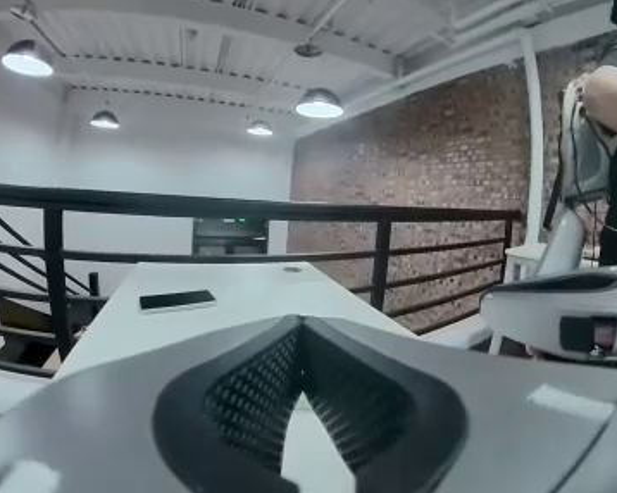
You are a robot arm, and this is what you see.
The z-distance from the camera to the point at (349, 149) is 4.20 m.
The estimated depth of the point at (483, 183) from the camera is 2.18 m.
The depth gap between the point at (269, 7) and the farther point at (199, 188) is 3.12 m.
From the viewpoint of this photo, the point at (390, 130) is 3.26 m away.
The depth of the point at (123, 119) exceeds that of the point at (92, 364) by 3.80 m.
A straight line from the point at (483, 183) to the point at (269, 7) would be 2.88 m long.
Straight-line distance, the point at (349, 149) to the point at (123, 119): 4.54 m.
